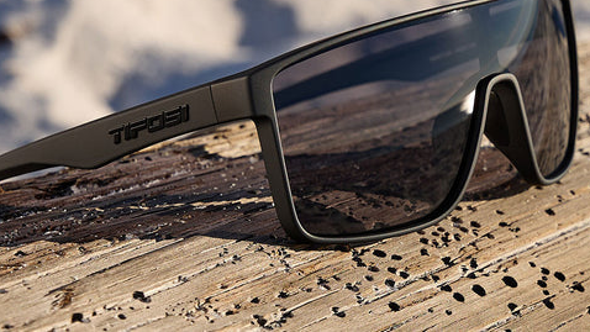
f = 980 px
* **longest extent of the nose bridge at (510, 126):** 34 millimetres
* **camera-to-black frame at (261, 112) distance:** 254 millimetres
* **camera depth of the tifosi logo at (151, 124):** 250 millimetres
